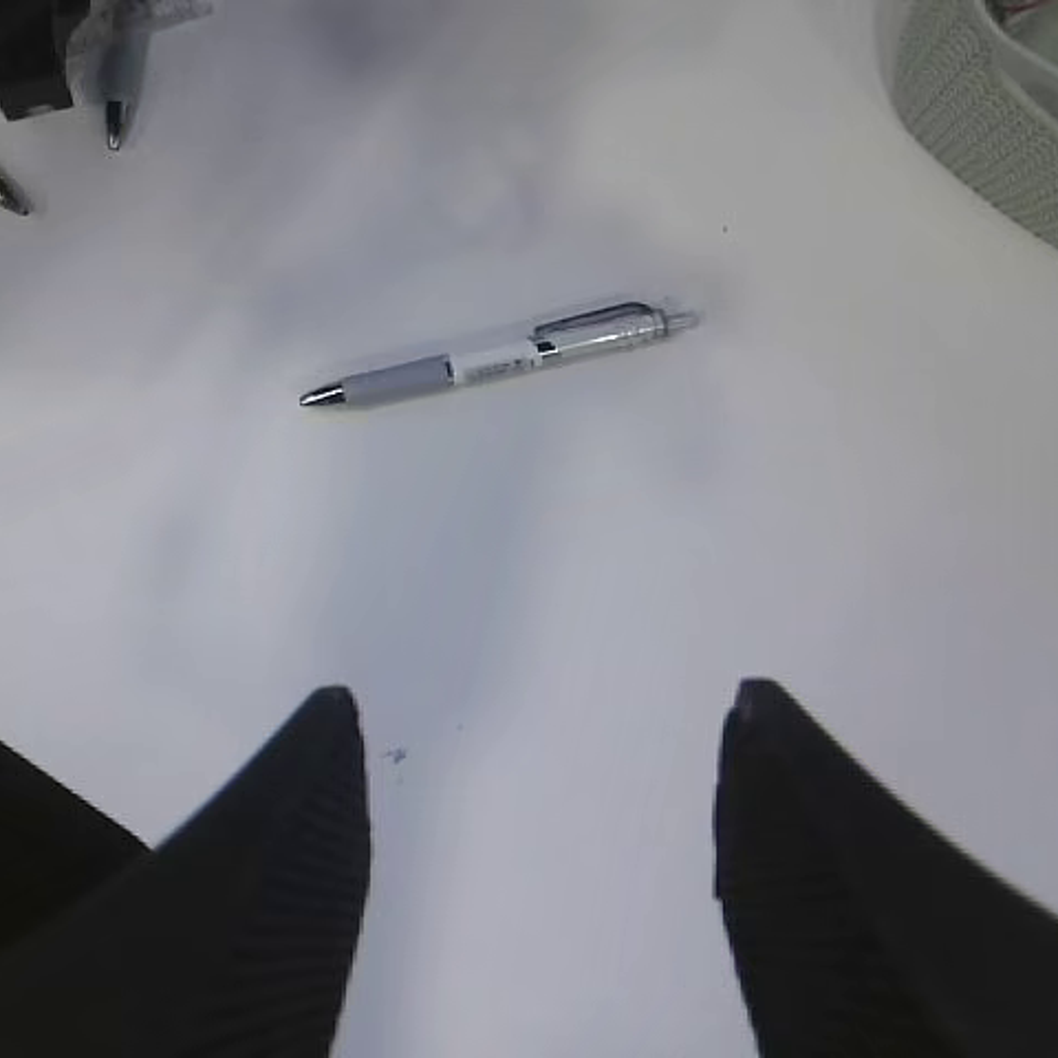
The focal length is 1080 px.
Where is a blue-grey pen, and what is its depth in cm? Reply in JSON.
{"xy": [620, 329], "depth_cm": 40.1}
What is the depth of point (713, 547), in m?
0.40
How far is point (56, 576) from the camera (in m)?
0.38
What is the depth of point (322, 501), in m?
0.39
